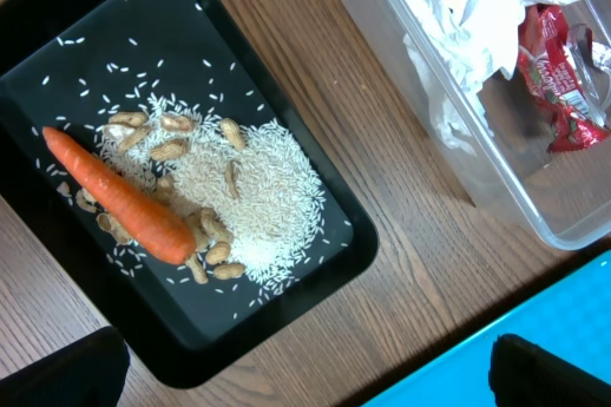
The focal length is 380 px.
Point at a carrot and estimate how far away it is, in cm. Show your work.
Position in the image: (161, 231)
Edges: (45, 128), (188, 256)
Size in the image = √((188 − 45)² + (256 − 128)²) = 192 px
Actual size ≈ 13.5 cm
Depth = focal length × actual size ÷ size in the image = 380 × 13.5 ÷ 192 = 26.7 cm
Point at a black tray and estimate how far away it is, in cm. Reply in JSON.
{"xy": [186, 349], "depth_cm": 30.7}
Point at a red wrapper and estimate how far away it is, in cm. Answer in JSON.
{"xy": [546, 65], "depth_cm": 25.3}
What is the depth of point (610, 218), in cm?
21.3
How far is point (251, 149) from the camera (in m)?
0.287
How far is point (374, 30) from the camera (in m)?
0.275
